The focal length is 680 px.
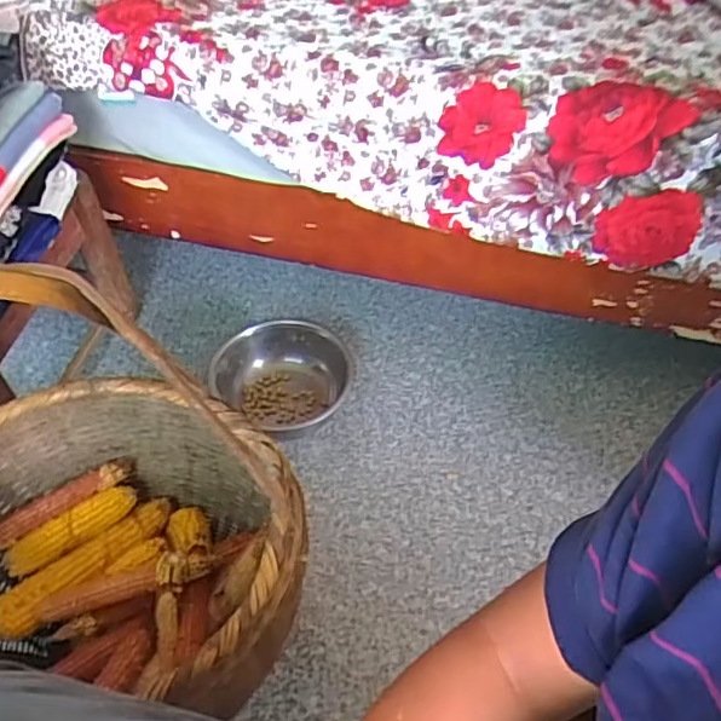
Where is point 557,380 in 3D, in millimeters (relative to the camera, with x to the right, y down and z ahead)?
(340, 35, 1170)

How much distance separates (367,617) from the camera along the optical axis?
89.8cm

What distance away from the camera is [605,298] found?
100.6 centimetres

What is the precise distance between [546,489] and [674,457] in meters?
0.77

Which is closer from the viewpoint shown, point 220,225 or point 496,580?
point 496,580

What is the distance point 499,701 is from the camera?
388mm

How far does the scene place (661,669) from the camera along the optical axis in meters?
0.28

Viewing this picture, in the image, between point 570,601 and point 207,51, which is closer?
point 570,601

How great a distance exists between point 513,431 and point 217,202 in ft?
1.98

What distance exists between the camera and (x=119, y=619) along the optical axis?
0.79 m

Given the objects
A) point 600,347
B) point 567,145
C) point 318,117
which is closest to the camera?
point 567,145

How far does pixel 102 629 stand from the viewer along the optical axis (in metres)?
0.78

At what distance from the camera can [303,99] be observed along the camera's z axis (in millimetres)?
918

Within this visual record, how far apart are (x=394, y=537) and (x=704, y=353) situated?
0.65 m

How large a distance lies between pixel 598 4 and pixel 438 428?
711 mm

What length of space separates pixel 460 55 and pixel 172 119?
16.43 inches

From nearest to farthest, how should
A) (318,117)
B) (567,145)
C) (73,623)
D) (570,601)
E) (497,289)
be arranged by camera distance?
(570,601) < (73,623) < (567,145) < (318,117) < (497,289)

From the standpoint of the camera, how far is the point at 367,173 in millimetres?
999

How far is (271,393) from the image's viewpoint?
3.735ft

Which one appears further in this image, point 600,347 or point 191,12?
point 600,347

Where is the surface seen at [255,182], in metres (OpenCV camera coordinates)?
(-0.161, -0.274, 1.040)

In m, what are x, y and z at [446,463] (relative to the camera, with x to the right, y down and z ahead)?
(0.135, 0.162, 1.057)

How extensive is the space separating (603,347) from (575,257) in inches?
12.60
